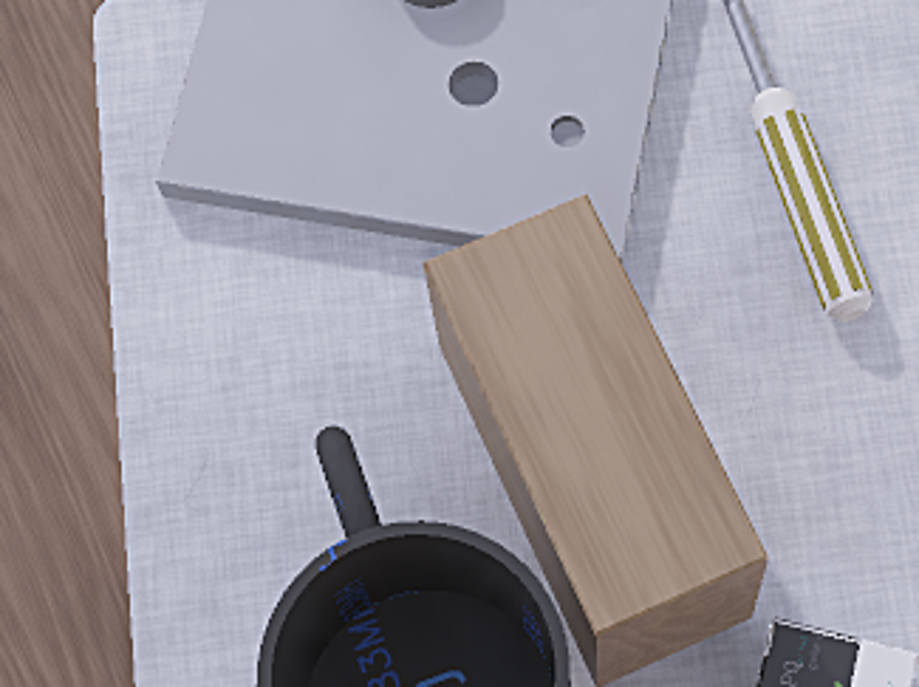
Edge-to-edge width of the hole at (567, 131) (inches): 0.4
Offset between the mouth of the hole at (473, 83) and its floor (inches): 0.4
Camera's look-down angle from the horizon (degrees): 70
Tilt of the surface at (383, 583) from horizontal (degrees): 89
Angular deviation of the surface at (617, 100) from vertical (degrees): 90
